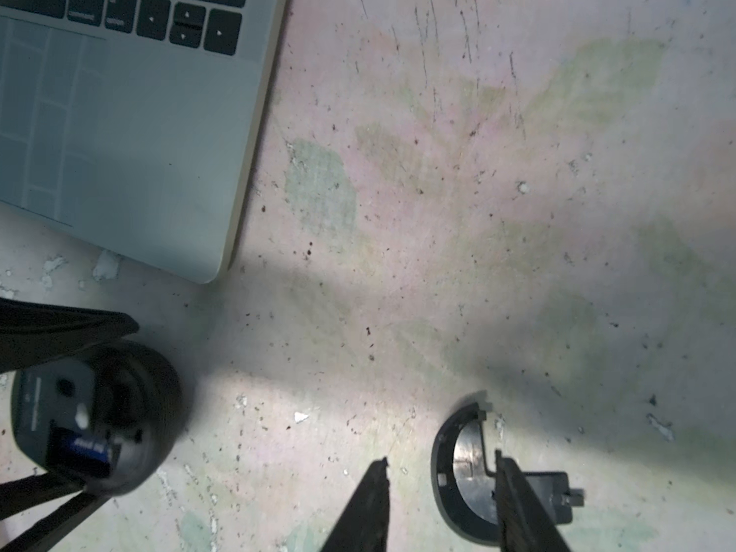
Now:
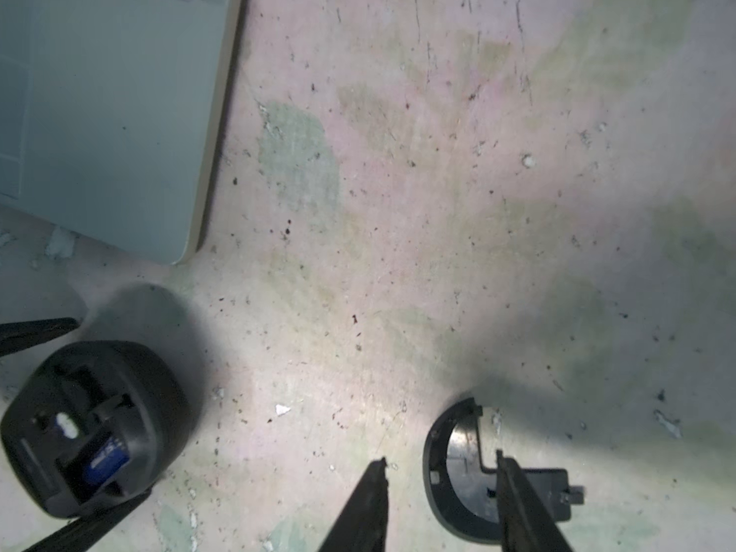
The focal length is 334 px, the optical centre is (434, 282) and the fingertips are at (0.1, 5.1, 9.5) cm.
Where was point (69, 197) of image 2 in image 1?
[116, 225]
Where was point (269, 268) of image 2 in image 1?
[291, 286]
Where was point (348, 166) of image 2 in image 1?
[363, 194]
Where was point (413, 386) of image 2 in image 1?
[421, 393]
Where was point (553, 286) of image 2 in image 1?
[548, 299]
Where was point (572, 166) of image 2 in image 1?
[563, 191]
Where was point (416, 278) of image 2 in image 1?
[424, 293]
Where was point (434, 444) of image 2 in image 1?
[441, 447]
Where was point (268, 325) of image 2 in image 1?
[289, 337]
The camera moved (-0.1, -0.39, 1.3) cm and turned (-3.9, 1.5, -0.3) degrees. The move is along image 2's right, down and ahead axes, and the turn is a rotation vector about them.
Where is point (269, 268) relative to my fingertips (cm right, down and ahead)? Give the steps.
Match in image 1: (291, 286)
Lens distortion: small, but non-square pixels can throw off triangulation
Estimated depth: about 14.0 cm
Right of the camera = (x - centre x) * depth / focal length = (269 - 434) * 14.0 / 334 = -6.9 cm
Down from the camera = (y - centre y) * depth / focal length = (268 - 282) * 14.0 / 334 = -0.6 cm
From the fingertips = (right, down, depth) - fingertips = (-6.9, -0.6, 14.0) - (0.1, 5.1, 9.5) = (-7.0, -5.7, 4.5) cm
Between the fingers? no
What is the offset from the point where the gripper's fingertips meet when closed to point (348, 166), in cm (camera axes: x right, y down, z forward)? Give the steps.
Match in image 1: (363, 194)
Lens distortion: small
Corrected for the turn = (363, 194) rotated by (3.9, -1.5, 0.3) degrees = (353, 168)
Parallax in x = 353 - 348 = 5 px, too small to triangulate
Estimated depth: about 13.0 cm
Right of the camera: about -3.4 cm
Down from the camera: about -4.2 cm
From the fingertips = (right, down, depth) - fingertips = (-3.4, -4.2, 13.0) - (0.1, 5.1, 9.5) = (-3.5, -9.3, 3.5) cm
Between the fingers? no
